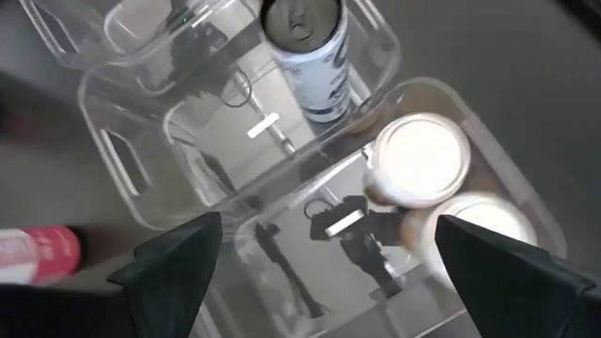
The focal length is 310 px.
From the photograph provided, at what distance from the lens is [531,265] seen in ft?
0.223

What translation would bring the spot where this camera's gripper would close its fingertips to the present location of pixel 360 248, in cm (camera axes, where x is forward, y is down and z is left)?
(21.2, 6.3, -5.1)

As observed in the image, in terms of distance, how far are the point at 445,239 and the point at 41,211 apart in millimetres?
489

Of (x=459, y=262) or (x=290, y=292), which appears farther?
(x=290, y=292)

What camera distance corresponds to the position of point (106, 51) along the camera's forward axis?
1.343 feet

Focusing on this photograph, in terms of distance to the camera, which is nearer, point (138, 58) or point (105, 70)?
point (105, 70)

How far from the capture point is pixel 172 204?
1.000ft

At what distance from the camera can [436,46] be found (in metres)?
0.332

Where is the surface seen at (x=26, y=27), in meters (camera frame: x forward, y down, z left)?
(0.438, -0.208, 0.400)

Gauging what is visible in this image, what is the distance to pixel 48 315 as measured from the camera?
0.139 ft

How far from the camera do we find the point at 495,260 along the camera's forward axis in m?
0.078

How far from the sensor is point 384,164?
0.674 feet

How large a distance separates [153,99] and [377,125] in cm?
26.8

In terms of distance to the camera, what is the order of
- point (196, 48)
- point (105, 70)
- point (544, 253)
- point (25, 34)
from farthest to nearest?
point (25, 34), point (196, 48), point (105, 70), point (544, 253)

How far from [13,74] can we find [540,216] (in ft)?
2.247

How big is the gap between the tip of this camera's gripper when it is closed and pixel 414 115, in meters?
0.127

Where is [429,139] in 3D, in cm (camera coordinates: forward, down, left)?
(20.1, -2.1, -8.4)

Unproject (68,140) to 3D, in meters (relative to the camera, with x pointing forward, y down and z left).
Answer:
(0.402, -0.041, 0.313)

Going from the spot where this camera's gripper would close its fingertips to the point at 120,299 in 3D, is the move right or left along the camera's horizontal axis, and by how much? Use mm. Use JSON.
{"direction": "left", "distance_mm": 45}

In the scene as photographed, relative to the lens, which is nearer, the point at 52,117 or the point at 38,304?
the point at 38,304

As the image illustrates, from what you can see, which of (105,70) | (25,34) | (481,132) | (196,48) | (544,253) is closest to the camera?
(544,253)

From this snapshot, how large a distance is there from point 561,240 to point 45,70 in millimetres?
658

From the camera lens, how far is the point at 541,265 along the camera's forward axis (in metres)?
0.067

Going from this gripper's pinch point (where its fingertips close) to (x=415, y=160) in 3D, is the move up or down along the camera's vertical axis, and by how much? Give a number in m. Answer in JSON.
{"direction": "up", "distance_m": 0.026}

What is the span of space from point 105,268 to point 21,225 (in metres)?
0.471

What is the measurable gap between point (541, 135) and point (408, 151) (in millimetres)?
199

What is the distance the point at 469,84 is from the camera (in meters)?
0.321
